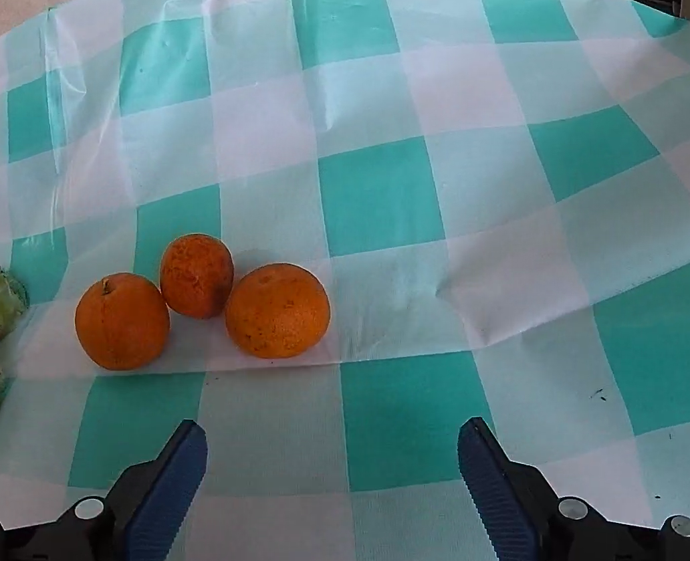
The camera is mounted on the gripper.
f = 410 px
Q1. What's the camera's distance to the spot at pixel (253, 201)?
[1] 14.6 cm
[2] 31.7 cm
[3] 21.5 cm
A1. [3] 21.5 cm

Q2. Tell me how far into the scene the green-and-white checked tablecloth at (466, 159) sits, measured from the camera.
[1] 19.7 cm
[2] 13.5 cm
A2. [1] 19.7 cm

Q3. Tell me how far into the scene the spot at pixel (535, 140) sits, measured from the camera.
[1] 19.1 cm
[2] 7.8 cm
[3] 30.0 cm
[4] 12.2 cm
A3. [1] 19.1 cm

Q4. depth from camera for the spot at pixel (570, 333)
[1] 14.4 cm
[2] 64.6 cm
[3] 6.8 cm
[4] 30.5 cm
A4. [1] 14.4 cm

Q5. The spot at pixel (31, 159) is how far from the camera?
[1] 21.8 cm
[2] 41.7 cm
A5. [1] 21.8 cm

